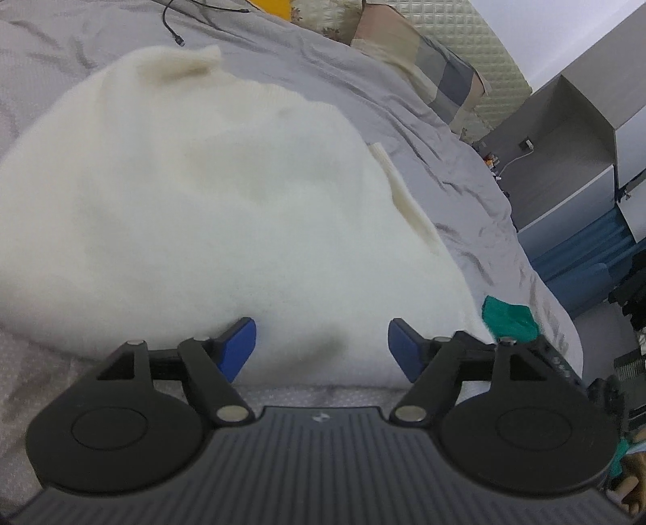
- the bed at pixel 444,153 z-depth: 833 millimeters
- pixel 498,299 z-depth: 521 millimeters
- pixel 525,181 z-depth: 1611 millimeters
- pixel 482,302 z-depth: 488 millimeters
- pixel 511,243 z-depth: 867 millimeters
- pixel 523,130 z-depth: 1462 millimeters
